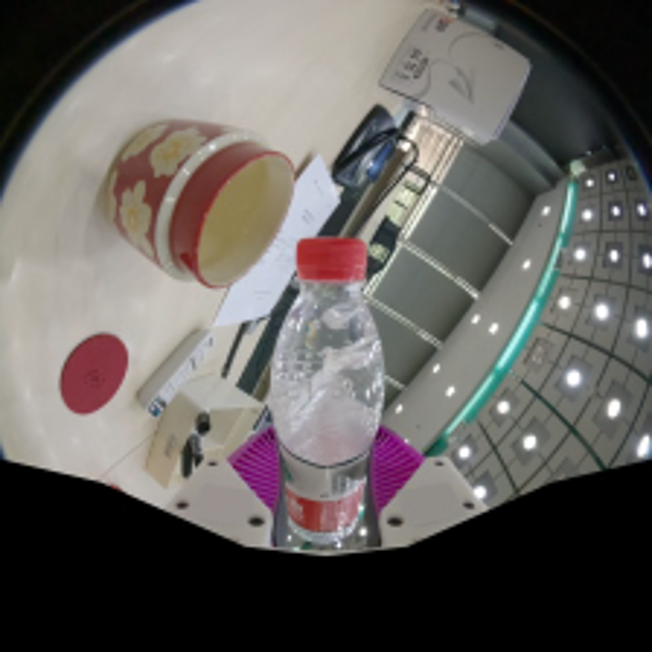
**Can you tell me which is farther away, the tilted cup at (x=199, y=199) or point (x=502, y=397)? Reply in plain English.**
I'd go with point (x=502, y=397).

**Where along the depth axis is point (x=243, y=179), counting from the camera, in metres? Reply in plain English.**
Point (x=243, y=179) sits about 0.089 m away.

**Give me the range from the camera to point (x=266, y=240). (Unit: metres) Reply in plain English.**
Somewhere near 0.145 m.

